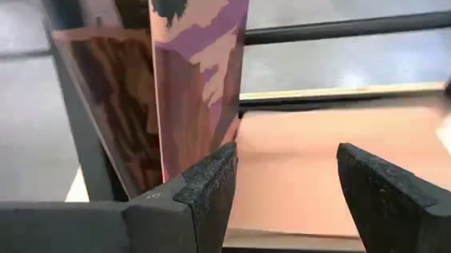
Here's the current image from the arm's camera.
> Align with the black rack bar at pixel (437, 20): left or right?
Right.
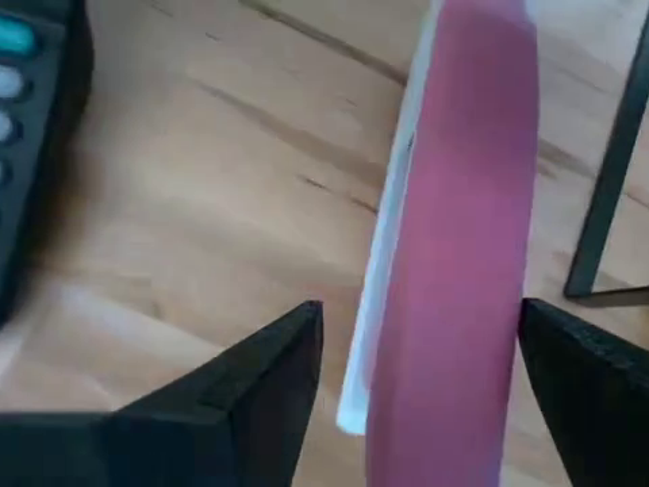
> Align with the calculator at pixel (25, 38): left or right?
Left.
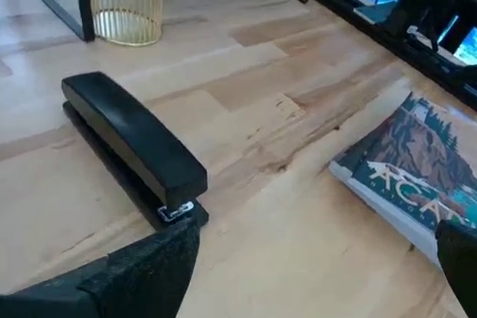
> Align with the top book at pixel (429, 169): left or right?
Right.
